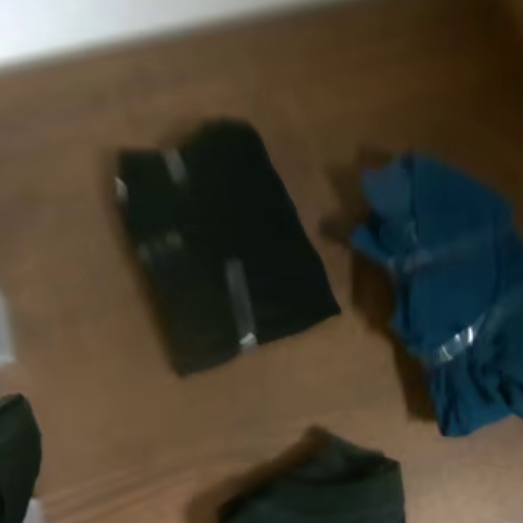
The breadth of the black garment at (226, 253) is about 124 millimetres.
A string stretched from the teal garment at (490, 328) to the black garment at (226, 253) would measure 203 millimetres.
